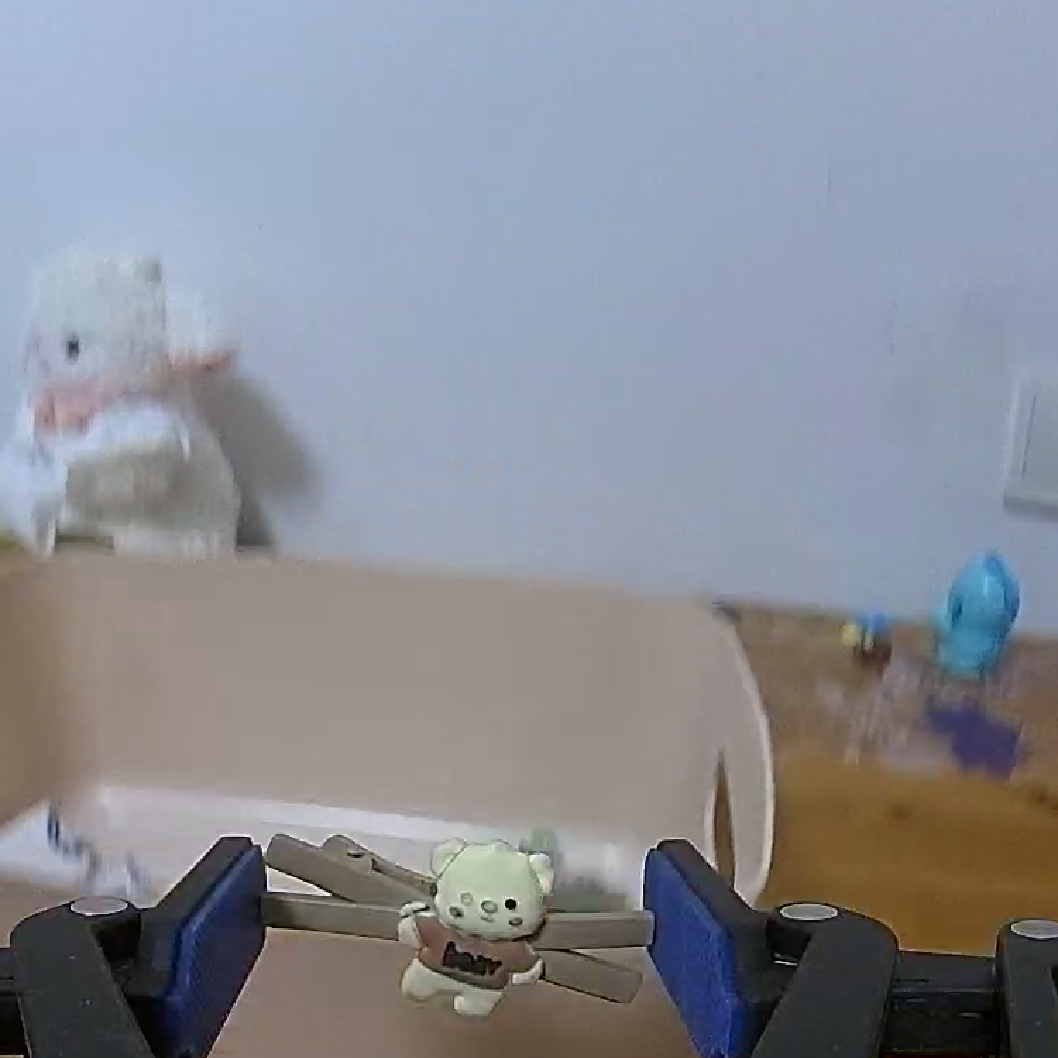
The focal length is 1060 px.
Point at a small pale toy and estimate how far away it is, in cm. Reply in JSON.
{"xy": [491, 896], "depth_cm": 12.7}
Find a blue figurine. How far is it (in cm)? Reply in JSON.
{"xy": [976, 615], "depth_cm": 57.1}
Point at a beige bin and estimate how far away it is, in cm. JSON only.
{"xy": [185, 704], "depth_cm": 43.9}
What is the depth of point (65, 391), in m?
0.61
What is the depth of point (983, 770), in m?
0.49
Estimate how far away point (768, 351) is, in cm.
62.0
